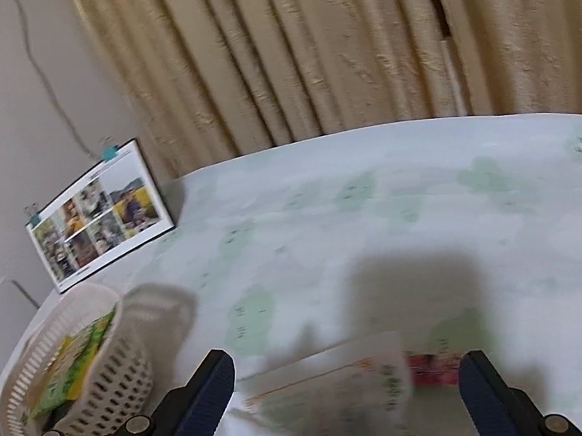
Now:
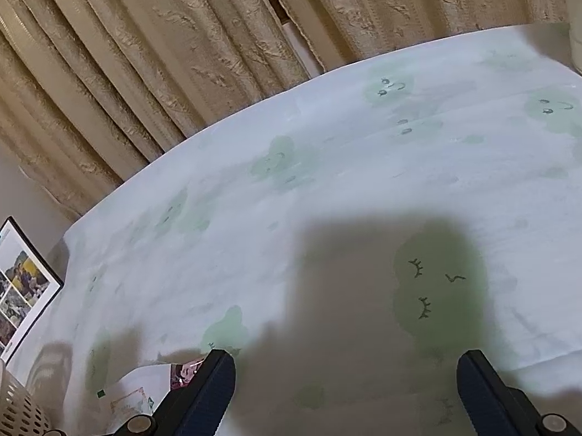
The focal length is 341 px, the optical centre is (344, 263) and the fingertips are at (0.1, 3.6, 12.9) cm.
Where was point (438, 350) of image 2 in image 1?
out of view
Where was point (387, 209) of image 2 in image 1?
out of view
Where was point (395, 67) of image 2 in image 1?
out of view
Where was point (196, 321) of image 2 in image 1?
[420, 312]
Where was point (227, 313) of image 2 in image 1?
[463, 312]
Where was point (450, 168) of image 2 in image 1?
out of view
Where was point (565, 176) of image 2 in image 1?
out of view
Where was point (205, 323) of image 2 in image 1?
[434, 317]
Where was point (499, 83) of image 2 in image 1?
out of view
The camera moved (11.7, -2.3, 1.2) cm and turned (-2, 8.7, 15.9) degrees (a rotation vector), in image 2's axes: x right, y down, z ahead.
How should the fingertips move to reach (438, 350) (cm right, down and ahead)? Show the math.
Match in image 1: out of view, so can't triangulate
Depth: about 13.0 cm
Right of the camera: about 3.8 cm
Down from the camera: about 3.5 cm
From the fingertips = (right, down, depth) - fingertips = (3.8, 3.5, 13.0) - (0.1, 3.6, 12.9) = (3.7, -0.1, 0.1) cm
Is that point where the fingertips would close? maybe
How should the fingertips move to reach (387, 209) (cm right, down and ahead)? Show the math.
Match in image 1: out of view, so can't triangulate
Depth: about 18.9 cm
Right of the camera = (x - centre x) * depth / focal length = (387 - 344) * 18.9 / 341 = 2.4 cm
Down from the camera = (y - centre y) * depth / focal length = (209 - 263) * 18.9 / 341 = -3.0 cm
From the fingertips = (right, down, depth) - fingertips = (2.4, -3.0, 18.9) - (0.1, 3.6, 12.9) = (2.3, -6.6, 6.0) cm
Is that point where the fingertips would close? no
